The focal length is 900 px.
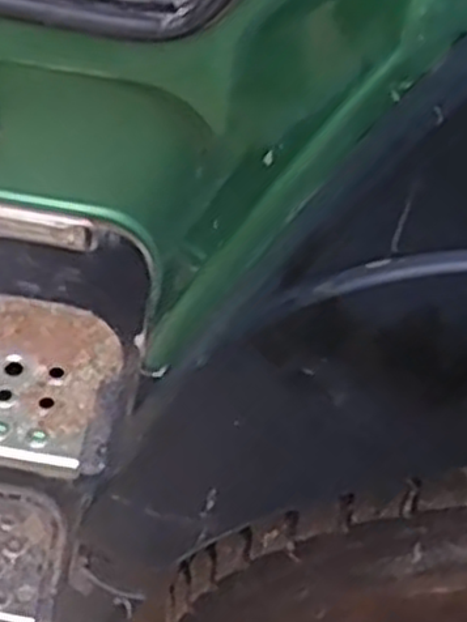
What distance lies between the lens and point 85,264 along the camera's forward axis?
967 millimetres

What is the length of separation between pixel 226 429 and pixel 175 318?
0.102 metres

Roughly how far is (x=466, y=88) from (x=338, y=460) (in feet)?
1.068

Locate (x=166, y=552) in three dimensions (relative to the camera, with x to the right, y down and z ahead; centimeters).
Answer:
(-6.5, 23.5, 87.0)

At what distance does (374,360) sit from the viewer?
0.650 metres

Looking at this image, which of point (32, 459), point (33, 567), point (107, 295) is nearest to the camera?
point (32, 459)

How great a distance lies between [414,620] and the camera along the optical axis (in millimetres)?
1072

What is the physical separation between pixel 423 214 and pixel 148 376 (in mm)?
314

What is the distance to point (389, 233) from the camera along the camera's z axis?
1.949 ft

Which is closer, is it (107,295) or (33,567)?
(107,295)

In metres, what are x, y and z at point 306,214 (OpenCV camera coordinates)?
(0.050, -0.066, 0.623)

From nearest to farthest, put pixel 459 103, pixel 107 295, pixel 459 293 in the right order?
pixel 459 103
pixel 459 293
pixel 107 295

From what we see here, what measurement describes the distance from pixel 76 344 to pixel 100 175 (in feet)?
0.684

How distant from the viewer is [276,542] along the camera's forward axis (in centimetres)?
103.6

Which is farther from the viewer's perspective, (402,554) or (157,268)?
(402,554)

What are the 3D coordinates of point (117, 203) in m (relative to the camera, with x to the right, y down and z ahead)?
(-0.114, -0.105, 0.878)

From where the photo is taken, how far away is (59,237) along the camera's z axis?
93.4 centimetres

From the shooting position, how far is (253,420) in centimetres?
71.6

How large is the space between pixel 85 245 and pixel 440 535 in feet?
1.591

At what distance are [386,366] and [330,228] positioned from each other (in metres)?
0.115

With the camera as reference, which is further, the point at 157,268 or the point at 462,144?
the point at 157,268

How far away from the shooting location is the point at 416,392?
664 millimetres

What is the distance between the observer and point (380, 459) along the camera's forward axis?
2.355 ft
